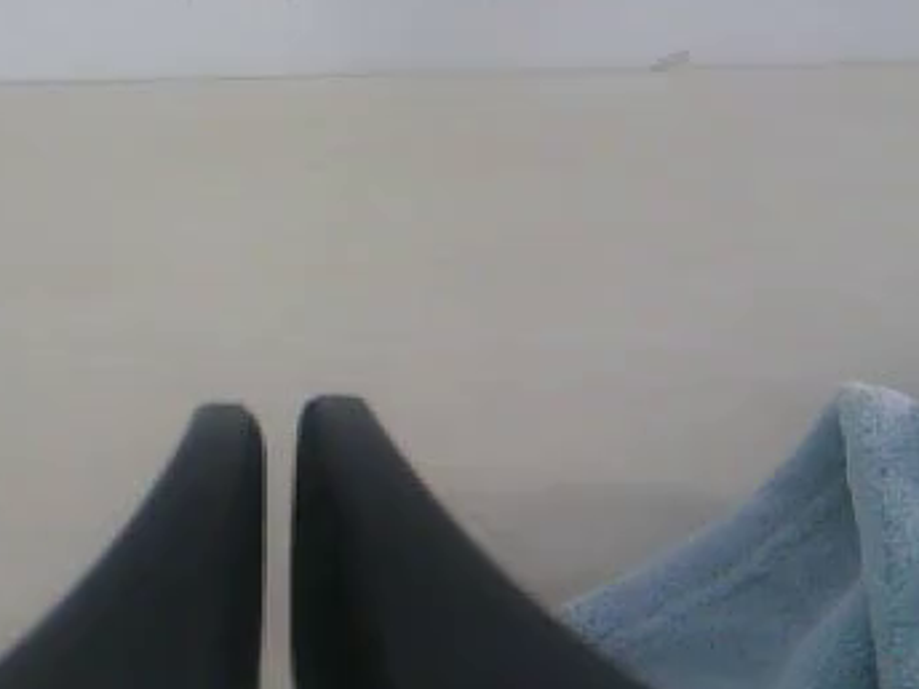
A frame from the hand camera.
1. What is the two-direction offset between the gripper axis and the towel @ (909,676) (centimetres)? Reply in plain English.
The alignment correction needed for the towel @ (909,676) in the gripper frame is 16 cm to the right and 16 cm down.
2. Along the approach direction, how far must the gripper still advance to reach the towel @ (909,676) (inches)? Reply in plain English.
To be level with the towel @ (909,676), the gripper must still advance 7 in.
